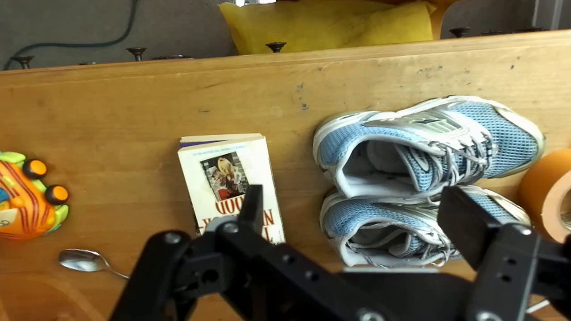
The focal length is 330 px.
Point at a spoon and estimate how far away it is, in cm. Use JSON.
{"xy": [80, 260], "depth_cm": 48.6}
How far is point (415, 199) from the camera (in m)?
0.39
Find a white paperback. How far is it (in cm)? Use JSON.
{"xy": [225, 159], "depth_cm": 39.5}
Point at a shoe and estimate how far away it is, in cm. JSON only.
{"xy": [391, 155], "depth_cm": 37.7}
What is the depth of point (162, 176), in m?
0.46
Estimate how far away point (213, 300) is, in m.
0.53
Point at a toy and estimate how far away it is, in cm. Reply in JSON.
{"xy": [34, 210], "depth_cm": 42.2}
